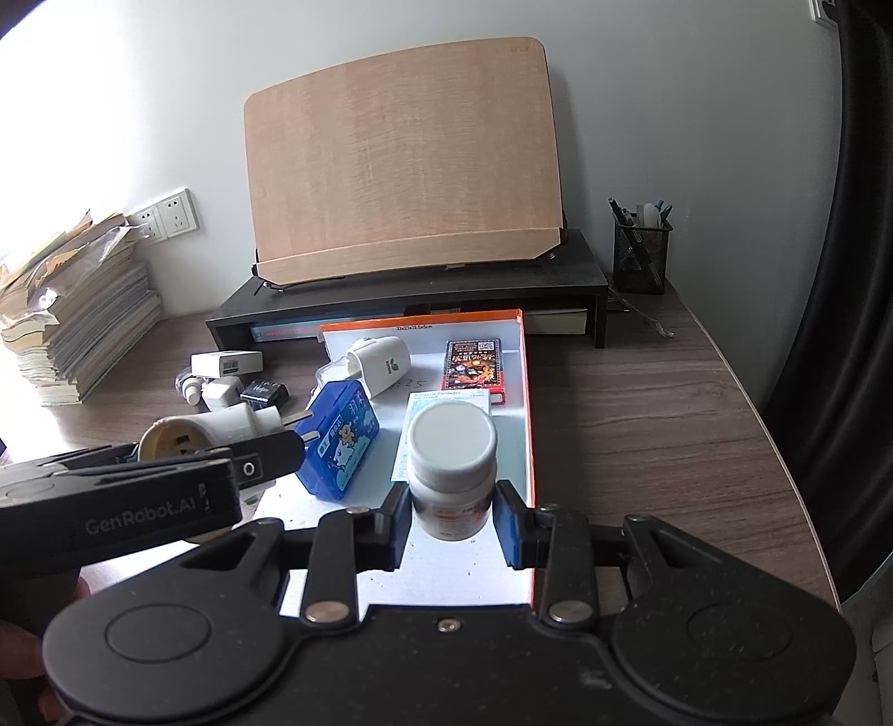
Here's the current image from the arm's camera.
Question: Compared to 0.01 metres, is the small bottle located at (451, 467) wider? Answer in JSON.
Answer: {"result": true}

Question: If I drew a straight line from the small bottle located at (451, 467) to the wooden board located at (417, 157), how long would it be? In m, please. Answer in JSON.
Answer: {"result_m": 0.420}

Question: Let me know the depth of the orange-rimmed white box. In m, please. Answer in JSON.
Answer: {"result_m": 0.258}

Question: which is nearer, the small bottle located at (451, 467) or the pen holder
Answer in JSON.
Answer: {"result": "small bottle"}

